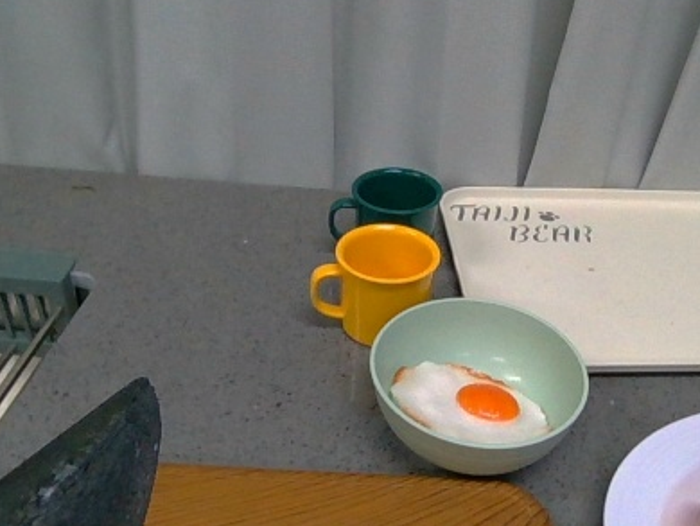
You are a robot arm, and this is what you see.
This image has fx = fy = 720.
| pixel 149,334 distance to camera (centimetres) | 56.0 |
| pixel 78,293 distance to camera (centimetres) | 63.9 |
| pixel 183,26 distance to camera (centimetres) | 69.0 |
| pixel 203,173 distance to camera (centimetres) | 77.7 |
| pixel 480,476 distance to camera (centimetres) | 44.1 |
